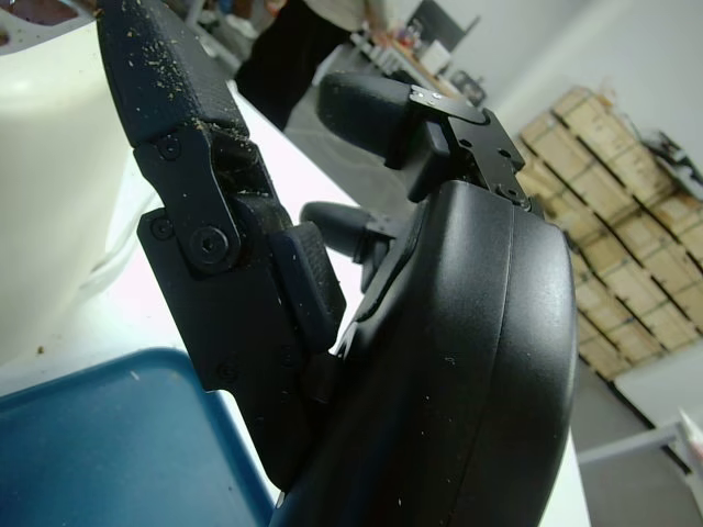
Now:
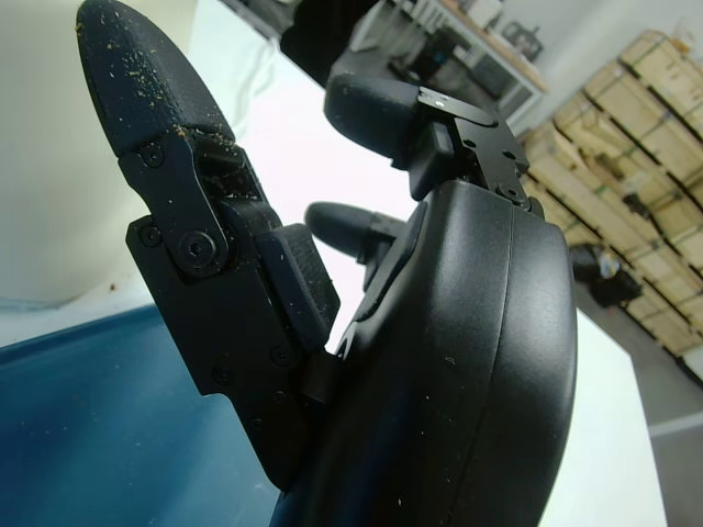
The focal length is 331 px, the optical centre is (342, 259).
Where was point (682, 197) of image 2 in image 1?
[607, 234]
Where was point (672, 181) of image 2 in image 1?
[598, 220]
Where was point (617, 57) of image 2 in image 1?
[550, 109]
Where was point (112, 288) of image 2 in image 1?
[40, 351]
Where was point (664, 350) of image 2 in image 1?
[596, 375]
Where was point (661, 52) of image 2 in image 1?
[588, 106]
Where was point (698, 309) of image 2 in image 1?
[625, 336]
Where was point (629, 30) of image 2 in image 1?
[561, 85]
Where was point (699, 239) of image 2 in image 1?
[623, 273]
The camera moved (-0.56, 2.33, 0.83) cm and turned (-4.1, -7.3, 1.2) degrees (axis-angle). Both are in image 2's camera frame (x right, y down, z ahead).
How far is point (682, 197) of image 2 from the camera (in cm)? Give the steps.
In image 1: (607, 234)
Lens distortion: too large to triangulate
Depth by eye ≈ 230.4 cm
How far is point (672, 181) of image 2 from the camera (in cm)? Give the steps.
In image 1: (598, 220)
Lens distortion: too large to triangulate
Depth by eye ≈ 229.6 cm
